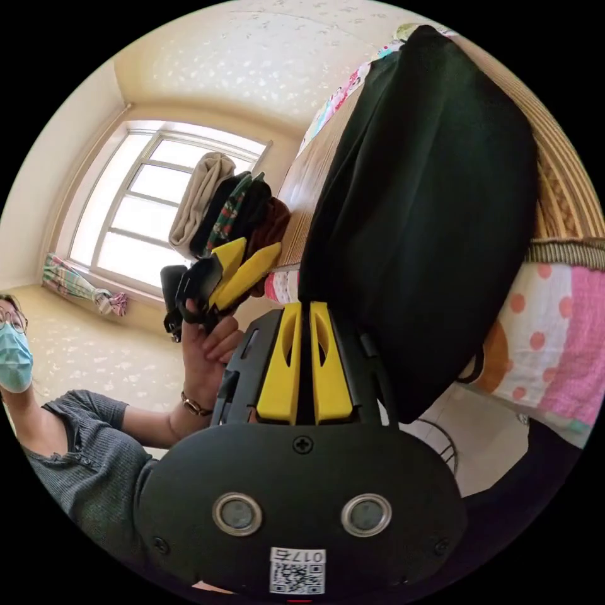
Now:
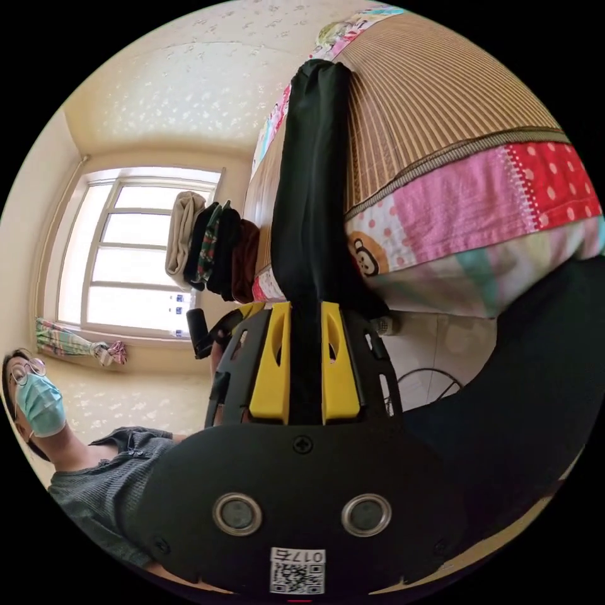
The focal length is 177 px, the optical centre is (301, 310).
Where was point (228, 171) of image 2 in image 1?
[275, 145]
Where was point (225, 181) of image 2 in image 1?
[269, 154]
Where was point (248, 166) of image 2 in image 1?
[297, 144]
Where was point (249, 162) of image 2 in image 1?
[299, 140]
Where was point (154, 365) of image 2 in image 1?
[152, 324]
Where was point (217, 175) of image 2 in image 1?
[262, 147]
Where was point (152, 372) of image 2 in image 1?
[149, 331]
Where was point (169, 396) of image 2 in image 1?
[159, 360]
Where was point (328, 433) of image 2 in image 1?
on the gripper
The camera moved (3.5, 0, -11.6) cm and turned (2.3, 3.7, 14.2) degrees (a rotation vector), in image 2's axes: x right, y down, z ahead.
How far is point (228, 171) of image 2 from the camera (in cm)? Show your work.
In image 1: (275, 145)
Lens distortion: too large to triangulate
Depth by eye ≈ 155.4 cm
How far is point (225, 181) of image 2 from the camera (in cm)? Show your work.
In image 1: (269, 154)
Lens distortion: too large to triangulate
Depth by eye ≈ 156.4 cm
